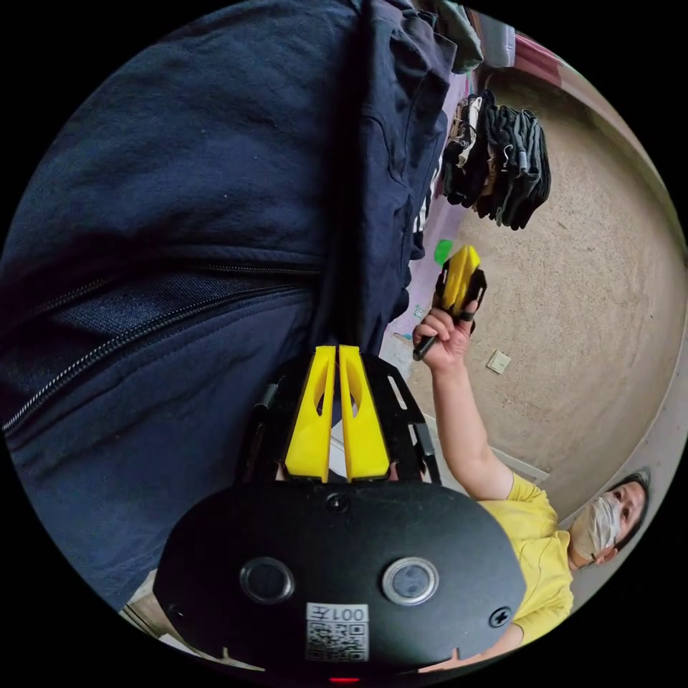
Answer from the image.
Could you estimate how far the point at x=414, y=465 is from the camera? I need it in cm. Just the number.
6.2
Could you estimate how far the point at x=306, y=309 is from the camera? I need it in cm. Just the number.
15.4
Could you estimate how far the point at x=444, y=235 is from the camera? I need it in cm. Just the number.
78.0
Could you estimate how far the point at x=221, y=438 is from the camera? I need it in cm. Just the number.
10.0
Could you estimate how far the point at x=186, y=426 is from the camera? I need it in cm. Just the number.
7.7
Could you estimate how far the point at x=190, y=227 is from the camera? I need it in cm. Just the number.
5.1
